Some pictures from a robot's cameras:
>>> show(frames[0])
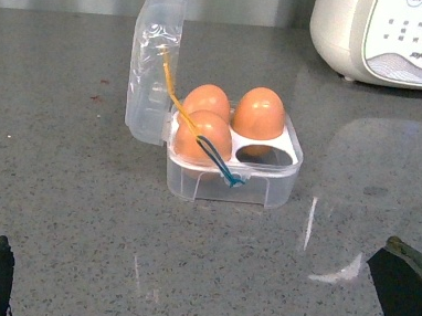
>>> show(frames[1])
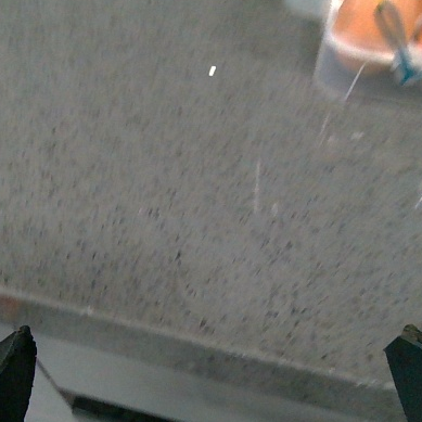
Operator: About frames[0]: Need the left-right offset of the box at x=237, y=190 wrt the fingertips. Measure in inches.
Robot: Right 2.1 in.
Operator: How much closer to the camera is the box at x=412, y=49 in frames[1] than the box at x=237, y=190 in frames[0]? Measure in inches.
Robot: 3.5 in.
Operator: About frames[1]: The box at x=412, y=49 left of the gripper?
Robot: No.
